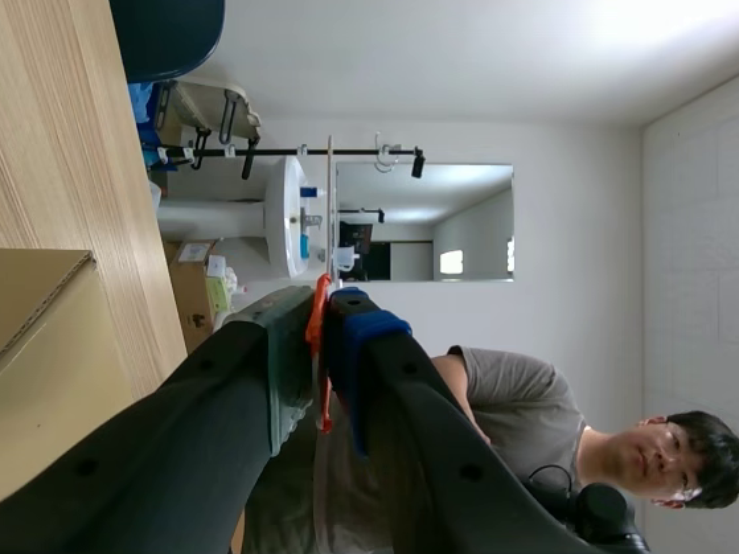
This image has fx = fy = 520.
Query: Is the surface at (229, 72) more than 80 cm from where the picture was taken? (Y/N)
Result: Y
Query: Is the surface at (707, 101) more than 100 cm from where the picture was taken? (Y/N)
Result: Y
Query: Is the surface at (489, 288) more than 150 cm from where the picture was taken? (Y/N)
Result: Y
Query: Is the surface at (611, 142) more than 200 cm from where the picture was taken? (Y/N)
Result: Y
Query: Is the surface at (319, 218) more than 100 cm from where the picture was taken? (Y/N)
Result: Y
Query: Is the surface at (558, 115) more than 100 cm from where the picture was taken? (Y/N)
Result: Y
